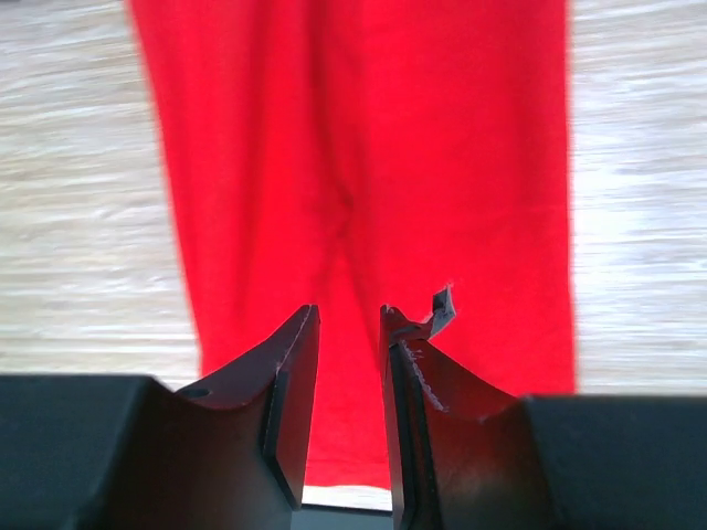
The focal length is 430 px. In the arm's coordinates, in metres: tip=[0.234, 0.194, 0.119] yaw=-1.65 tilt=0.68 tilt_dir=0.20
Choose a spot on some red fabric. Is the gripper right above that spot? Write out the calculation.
Red fabric: at (367, 151)
Spot straight below the gripper: (389, 255)
Gap right in the picture ≈ -0.014 m
Gap up in the picture ≈ 0.058 m
Picture right, in the arm's axes = (cos(yaw), sin(yaw)) = (cos(-1.65), sin(-1.65)) = (-0.079, -0.997)
Picture up, in the arm's axes = (-sin(yaw), cos(yaw)) = (0.997, -0.079)
Move = gap right × picture right + gap up × picture up = -0.014 × (-0.079, -0.997) + 0.058 × (0.997, -0.079) = (0.059, 0.009) m
Goal = tip + move = (0.234, 0.194) + (0.059, 0.009) = (0.293, 0.203) m
Distance to move = √(0.059² + 0.009²) = 0.060 m
Lined up (within 0.02 m)? 0.060 ≥ 0.02, so no
